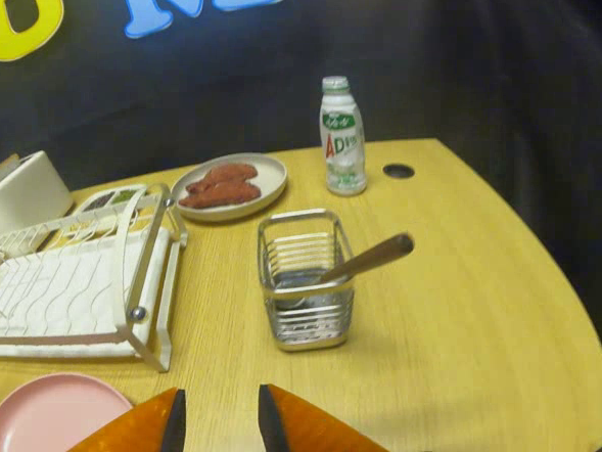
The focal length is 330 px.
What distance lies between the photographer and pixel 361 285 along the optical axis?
346 mm

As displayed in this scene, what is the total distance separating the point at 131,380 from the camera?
25.1 centimetres

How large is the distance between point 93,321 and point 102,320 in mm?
13

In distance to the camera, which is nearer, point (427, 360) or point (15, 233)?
point (427, 360)

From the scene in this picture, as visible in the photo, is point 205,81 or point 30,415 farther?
point 205,81

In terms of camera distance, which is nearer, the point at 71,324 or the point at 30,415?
the point at 30,415

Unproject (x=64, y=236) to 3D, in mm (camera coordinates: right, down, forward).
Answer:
(-427, 13, 503)

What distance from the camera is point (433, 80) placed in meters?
0.62

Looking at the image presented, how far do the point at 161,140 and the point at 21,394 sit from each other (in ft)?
2.07

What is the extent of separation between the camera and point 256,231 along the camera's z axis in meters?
0.46

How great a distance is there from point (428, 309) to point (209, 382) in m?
0.22

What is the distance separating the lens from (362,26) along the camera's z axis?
0.55 metres

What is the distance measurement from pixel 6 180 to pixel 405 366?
676mm

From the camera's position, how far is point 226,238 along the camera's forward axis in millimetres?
454

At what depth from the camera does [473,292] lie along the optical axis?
0.32m

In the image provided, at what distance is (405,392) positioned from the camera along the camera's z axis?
0.751 ft

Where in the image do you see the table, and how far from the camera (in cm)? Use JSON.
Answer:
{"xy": [477, 370], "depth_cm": 23.5}

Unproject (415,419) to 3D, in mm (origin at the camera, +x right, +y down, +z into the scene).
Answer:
(98, 160, 204)
